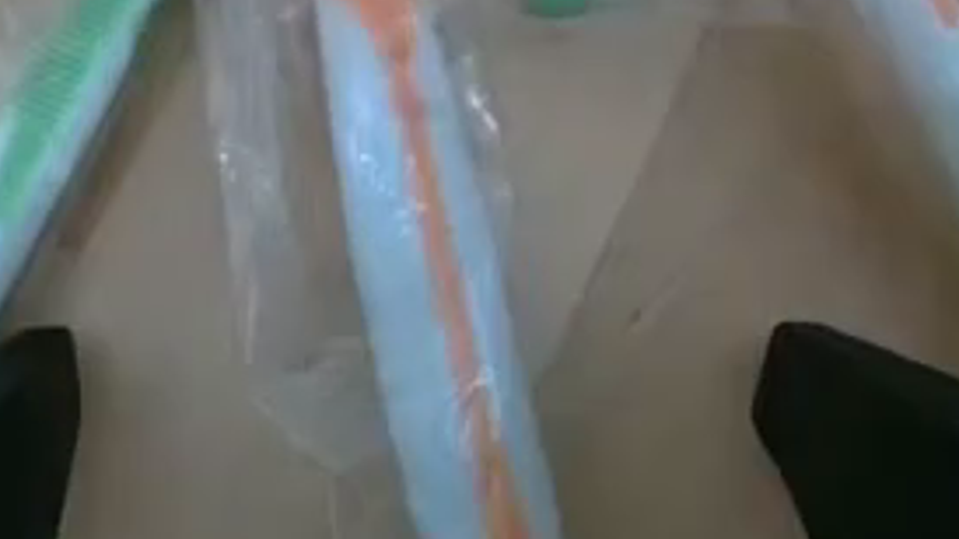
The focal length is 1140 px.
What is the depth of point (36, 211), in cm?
10.6
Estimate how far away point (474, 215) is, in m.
0.105
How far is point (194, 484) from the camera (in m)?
0.104
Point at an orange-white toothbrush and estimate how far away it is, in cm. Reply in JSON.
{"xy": [393, 159], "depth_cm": 10.3}
